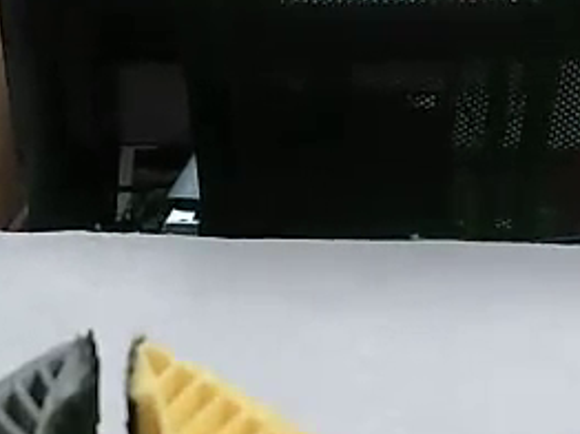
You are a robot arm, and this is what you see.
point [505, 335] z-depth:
42 cm
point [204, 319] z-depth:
41 cm
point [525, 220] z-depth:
72 cm
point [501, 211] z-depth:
72 cm
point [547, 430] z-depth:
38 cm
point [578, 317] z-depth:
43 cm
